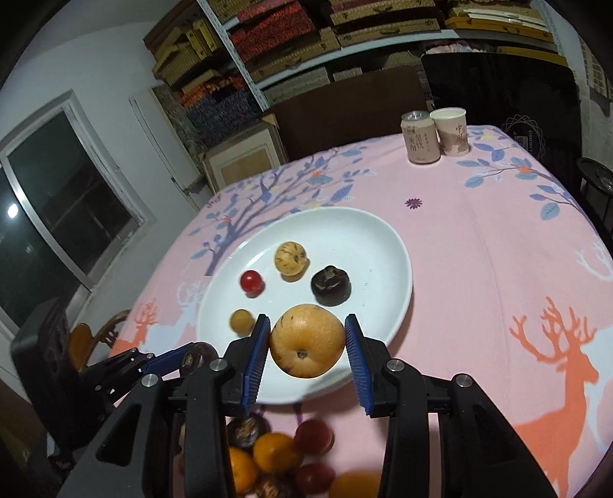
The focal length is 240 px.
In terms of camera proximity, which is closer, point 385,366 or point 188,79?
point 385,366

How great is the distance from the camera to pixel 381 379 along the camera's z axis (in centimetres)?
7.2

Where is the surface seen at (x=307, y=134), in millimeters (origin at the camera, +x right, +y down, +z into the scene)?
(-2, -714, 1194)

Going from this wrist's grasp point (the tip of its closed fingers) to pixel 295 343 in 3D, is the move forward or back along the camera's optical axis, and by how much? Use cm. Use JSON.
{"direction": "back", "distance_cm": 1.8}

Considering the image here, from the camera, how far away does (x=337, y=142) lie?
46.54 inches

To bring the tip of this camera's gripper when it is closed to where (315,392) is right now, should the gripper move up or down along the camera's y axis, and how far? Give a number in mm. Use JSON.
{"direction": "down", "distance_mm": 62}

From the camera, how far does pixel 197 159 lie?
1475 mm

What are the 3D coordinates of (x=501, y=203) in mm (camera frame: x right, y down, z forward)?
(260, -77, 231)

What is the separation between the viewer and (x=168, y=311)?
36.8 cm

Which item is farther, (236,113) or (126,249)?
(236,113)

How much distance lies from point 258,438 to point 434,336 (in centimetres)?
17.8

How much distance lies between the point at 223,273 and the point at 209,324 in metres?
0.081

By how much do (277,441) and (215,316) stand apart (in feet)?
0.603

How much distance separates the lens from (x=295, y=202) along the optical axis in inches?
17.86

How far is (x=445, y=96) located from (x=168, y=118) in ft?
5.575

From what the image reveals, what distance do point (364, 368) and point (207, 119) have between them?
180.7cm

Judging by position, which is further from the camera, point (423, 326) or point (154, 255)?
point (154, 255)

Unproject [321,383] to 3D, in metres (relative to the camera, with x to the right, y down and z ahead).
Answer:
(0.011, 0.099, 0.173)

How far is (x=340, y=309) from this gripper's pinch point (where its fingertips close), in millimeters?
112

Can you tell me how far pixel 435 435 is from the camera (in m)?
0.121

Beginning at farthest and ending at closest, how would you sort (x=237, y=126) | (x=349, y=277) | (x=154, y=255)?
(x=237, y=126) > (x=154, y=255) > (x=349, y=277)

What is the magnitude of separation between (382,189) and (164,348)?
441mm

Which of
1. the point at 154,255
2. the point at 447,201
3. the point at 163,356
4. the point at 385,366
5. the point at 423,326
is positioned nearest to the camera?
the point at 385,366

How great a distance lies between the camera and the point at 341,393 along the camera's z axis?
180 mm

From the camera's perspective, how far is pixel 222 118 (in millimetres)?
1328

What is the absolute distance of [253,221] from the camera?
0.460 meters

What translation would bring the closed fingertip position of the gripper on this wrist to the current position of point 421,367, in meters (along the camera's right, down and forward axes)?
(0.094, 0.053, 0.038)
